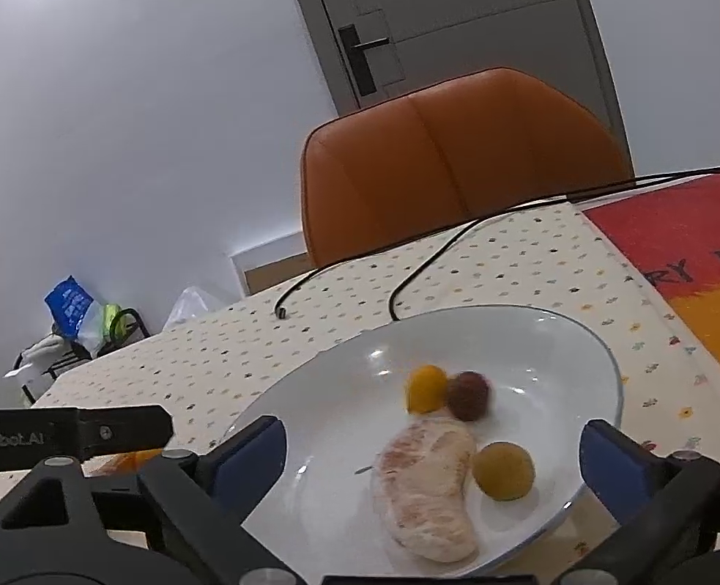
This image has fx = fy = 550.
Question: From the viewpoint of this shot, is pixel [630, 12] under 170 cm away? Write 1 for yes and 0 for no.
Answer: 1

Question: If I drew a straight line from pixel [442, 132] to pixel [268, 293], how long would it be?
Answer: 34.3 cm

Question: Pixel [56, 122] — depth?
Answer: 175.7 cm

